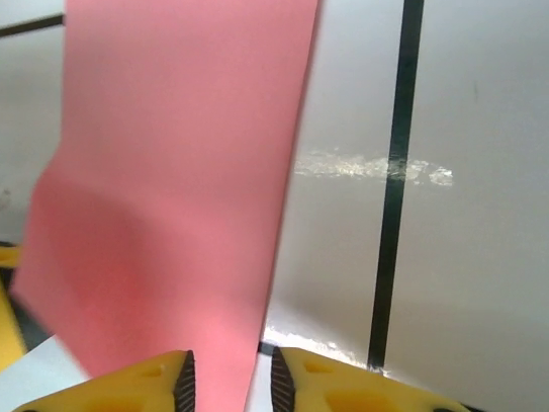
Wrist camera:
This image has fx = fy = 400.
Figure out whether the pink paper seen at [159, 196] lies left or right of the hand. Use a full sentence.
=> To center on the pink paper seen at [159, 196], the arm must translate left.
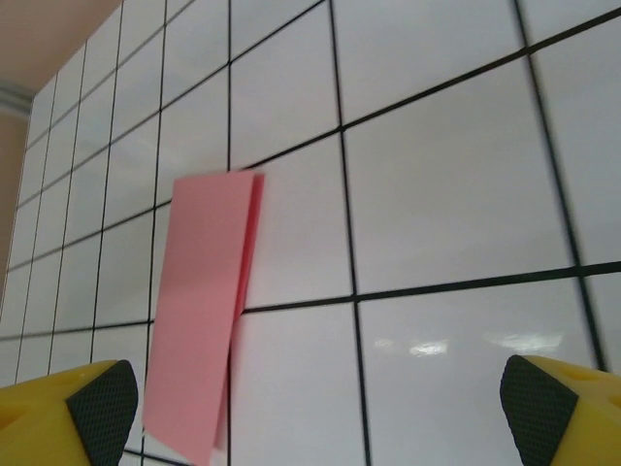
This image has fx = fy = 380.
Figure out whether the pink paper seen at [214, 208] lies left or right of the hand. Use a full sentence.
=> To center on the pink paper seen at [214, 208], the arm must translate left.
